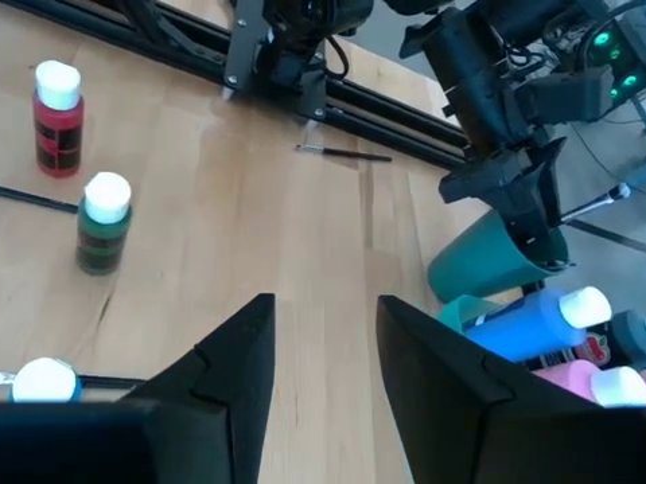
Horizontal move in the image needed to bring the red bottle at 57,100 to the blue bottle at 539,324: right.
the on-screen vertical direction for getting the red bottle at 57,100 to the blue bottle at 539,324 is down
